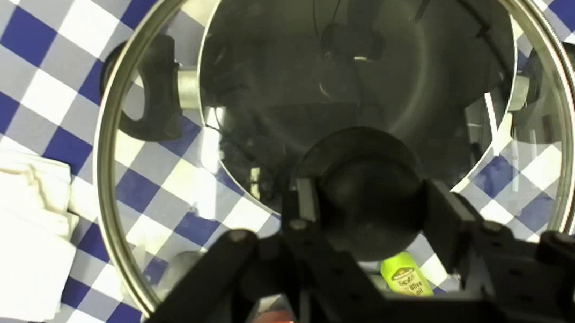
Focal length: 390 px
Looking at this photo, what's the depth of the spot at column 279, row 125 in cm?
21.0
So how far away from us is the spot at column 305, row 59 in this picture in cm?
20.0
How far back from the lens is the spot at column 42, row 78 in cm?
39.7
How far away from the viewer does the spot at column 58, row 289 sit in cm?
47.8
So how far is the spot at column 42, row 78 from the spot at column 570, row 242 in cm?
44.5
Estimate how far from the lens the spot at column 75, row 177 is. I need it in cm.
43.9
